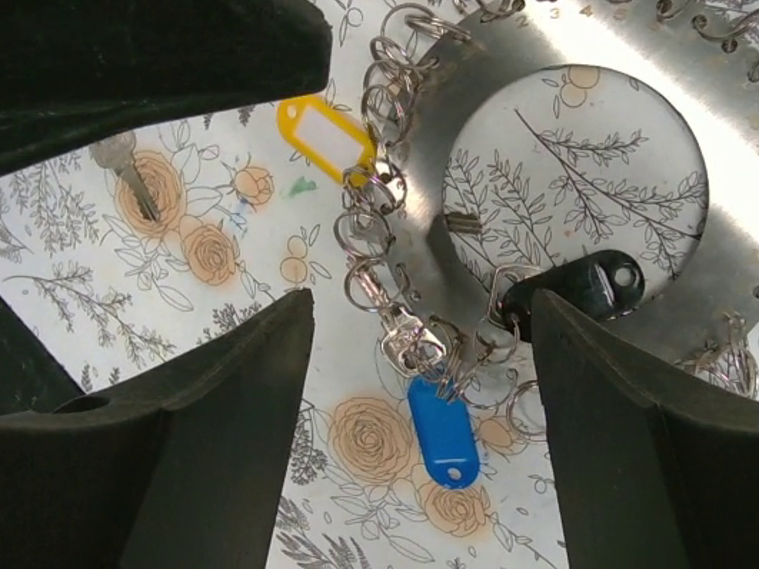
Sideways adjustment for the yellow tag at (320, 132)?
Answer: 39 mm left, roughly.
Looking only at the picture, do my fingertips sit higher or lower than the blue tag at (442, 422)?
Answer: In the picture, the fingertips appear higher than the blue tag at (442, 422).
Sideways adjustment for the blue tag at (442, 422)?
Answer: 8 mm right, roughly.
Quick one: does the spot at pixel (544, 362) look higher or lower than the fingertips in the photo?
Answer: The spot at pixel (544, 362) is lower in the photo.
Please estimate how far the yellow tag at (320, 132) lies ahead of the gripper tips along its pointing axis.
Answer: About 88 mm, forward only.
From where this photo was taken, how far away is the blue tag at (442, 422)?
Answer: Approximately 217 mm.
